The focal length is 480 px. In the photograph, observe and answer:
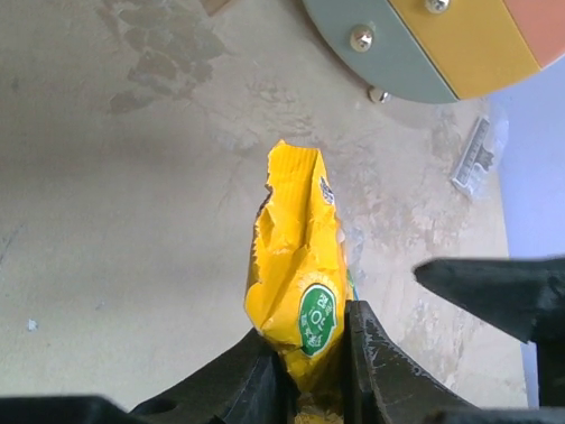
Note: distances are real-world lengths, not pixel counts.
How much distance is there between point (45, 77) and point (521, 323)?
0.970 feet

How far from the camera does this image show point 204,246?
358mm

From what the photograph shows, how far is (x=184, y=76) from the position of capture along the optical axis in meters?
0.372

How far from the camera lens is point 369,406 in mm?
70

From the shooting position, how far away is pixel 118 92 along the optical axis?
13.26 inches

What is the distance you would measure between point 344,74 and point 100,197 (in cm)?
28.4

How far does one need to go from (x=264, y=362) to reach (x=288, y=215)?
1.46 inches

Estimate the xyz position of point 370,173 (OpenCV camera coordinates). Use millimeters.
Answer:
(93, -40, 496)

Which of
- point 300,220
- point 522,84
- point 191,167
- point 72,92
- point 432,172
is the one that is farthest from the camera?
point 522,84

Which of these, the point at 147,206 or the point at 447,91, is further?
the point at 447,91

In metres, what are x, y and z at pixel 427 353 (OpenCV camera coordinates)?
(0.160, 0.156, 0.508)

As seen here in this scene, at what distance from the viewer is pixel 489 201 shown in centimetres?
66.6

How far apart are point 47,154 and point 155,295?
0.349ft

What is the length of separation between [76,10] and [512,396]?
656mm

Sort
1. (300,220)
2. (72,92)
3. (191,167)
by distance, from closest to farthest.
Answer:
(300,220) → (72,92) → (191,167)

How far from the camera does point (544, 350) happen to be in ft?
0.630

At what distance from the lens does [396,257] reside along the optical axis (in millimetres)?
501

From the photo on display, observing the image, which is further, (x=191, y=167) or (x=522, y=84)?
(x=522, y=84)

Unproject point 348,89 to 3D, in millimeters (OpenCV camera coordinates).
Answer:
(69, -126, 496)

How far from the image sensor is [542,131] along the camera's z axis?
682 mm

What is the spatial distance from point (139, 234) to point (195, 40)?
0.158 m

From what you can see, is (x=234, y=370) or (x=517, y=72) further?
(x=517, y=72)

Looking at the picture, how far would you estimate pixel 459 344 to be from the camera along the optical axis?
1.808 feet
